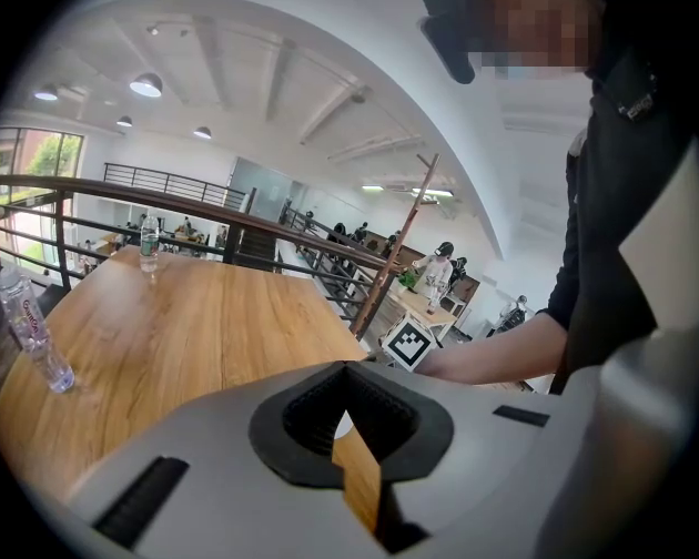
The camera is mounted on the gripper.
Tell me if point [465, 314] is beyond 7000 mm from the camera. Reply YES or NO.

NO

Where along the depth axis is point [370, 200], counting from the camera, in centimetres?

about 599.0 cm

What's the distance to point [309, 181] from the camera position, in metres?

about 5.320 m

